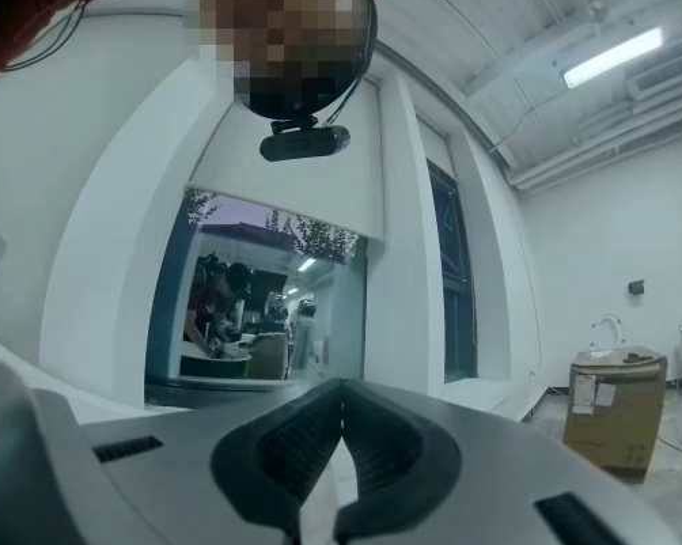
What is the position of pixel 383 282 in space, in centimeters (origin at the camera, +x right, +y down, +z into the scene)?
(17.9, 4.0, 84.8)

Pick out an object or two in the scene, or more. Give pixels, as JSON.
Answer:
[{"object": "cardboard box", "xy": [616, 411]}]

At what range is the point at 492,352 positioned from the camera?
1038mm

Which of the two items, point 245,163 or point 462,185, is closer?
point 245,163

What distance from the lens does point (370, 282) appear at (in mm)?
931

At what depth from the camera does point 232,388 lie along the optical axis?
25.01 inches

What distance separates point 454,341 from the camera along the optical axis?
122.1 centimetres

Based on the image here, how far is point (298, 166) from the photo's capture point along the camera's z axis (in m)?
0.729

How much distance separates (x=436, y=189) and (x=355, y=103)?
0.844 m

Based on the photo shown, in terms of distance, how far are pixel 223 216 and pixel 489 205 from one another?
5.399 feet

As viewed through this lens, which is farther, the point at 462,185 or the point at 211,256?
the point at 462,185

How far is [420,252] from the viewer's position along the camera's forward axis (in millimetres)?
701

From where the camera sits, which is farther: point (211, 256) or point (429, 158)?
point (429, 158)

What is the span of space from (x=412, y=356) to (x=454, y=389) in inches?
23.01

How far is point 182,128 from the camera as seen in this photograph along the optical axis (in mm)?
408

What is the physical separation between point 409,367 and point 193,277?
91.8cm

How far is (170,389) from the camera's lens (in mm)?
497

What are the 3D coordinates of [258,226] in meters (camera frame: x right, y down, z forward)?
(-0.381, -0.215, 0.910)
